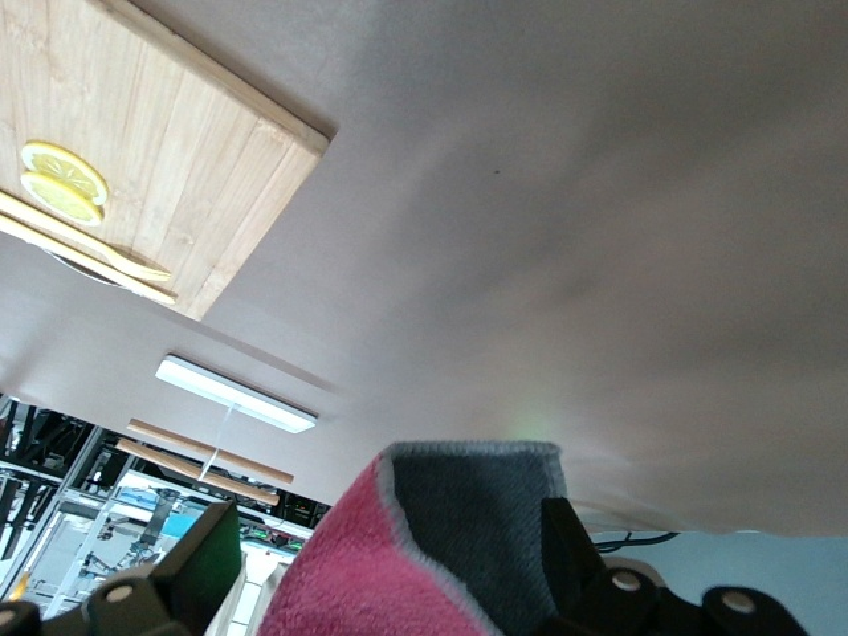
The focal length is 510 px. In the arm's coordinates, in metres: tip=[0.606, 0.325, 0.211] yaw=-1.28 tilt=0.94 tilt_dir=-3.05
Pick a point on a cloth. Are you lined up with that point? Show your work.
Cloth: at (437, 557)
Going straight down, the gripper lands at: (505, 98)
Error right in the image ≈ 0.016 m, ignoring height (the point only appears left of the landing spot because of the viewpoint)
Error up in the image ≈ -0.068 m
Image right, in the arm's axes = (cos(yaw), sin(yaw)) = (cos(-1.28), sin(-1.28)) = (0.287, -0.958)
Image up, in the arm's axes = (-sin(yaw), cos(yaw)) = (0.958, 0.287)
Move = error right × image right + error up × image up = 0.016 × (0.287, -0.958) + (-0.068) × (0.958, 0.287) = (-0.061, -0.035) m
Target = tip + move = (0.606, 0.325) + (-0.061, -0.035) = (0.545, 0.290) m
Distance to move = √((-0.061)² + (-0.035)²) = 0.070 m
Lined up (within 0.02 m)? 0.070 ≥ 0.02, so no
